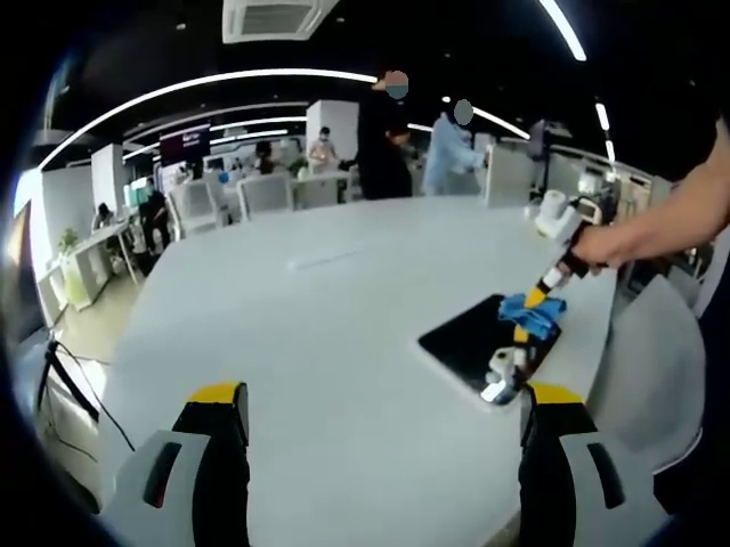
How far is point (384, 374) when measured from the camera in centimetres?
28.8

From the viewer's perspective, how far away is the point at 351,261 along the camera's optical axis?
1.917 ft

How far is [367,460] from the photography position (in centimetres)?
18.6

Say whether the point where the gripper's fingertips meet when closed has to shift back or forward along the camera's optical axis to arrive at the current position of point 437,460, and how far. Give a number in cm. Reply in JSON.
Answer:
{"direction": "forward", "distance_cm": 5.8}

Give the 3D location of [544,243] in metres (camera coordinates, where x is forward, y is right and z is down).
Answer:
(0.764, 0.646, -0.135)

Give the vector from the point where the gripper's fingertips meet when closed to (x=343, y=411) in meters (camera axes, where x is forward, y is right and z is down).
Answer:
(0.114, -0.034, 0.098)

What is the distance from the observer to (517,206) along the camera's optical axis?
1383 millimetres

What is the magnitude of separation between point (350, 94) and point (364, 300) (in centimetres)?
521.0

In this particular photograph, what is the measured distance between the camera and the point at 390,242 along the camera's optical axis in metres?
0.70

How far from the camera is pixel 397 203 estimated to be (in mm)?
1238

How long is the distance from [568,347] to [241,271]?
2.347 feet

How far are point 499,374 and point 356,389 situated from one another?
185 mm

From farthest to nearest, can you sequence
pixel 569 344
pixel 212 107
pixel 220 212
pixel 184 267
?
pixel 212 107 > pixel 220 212 > pixel 184 267 > pixel 569 344

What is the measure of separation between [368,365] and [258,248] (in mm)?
548

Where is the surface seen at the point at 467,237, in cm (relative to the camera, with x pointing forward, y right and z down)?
(75.6, 29.9, -13.5)

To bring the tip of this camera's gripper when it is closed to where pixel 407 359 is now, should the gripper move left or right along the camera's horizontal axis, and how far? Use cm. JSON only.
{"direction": "right", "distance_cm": 4.4}

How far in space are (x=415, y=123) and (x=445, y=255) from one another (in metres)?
4.83

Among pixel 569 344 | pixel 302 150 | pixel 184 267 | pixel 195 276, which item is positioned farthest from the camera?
pixel 302 150

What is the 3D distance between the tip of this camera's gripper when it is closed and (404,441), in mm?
145

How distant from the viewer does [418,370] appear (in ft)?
0.96

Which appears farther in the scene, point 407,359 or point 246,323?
point 246,323

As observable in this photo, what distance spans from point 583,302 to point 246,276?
2.626 ft

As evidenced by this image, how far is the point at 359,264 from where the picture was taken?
56.9cm

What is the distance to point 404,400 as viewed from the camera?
253 mm

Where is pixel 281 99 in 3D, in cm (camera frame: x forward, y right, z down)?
(370.3, -197.2, -368.8)

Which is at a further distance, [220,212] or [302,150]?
[302,150]

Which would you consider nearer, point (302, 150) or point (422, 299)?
point (422, 299)
